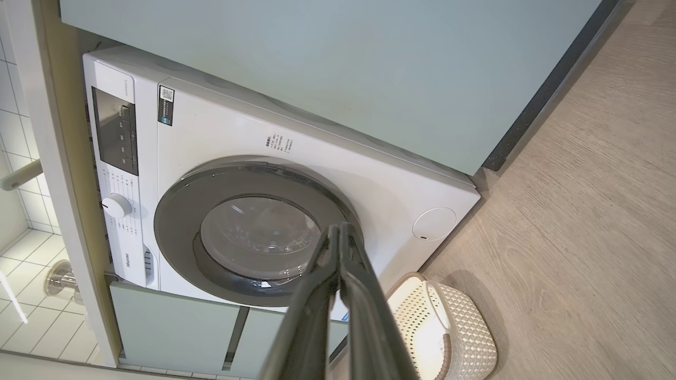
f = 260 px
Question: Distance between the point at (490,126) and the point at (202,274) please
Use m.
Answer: In the real scene, the point at (490,126) and the point at (202,274) are separated by 0.766 m, point to point.

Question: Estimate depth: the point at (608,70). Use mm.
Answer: The distance from the camera to the point at (608,70) is 452 mm.

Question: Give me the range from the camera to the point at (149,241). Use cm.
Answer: The depth of the point at (149,241) is 62.8 cm.

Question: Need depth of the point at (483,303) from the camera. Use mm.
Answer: The point at (483,303) sits 559 mm from the camera.

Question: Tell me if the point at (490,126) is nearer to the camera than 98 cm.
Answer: Yes.

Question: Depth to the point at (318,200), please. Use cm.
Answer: Relative to the camera, the point at (318,200) sits at a depth of 54.2 cm.

